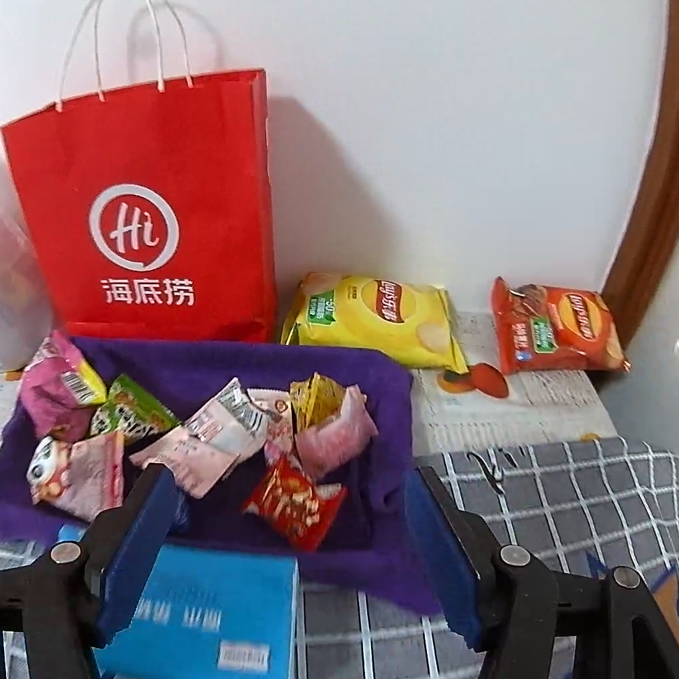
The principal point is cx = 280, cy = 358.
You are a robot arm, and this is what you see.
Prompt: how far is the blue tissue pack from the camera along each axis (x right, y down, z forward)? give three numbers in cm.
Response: (-4.3, 13.5, 18.6)

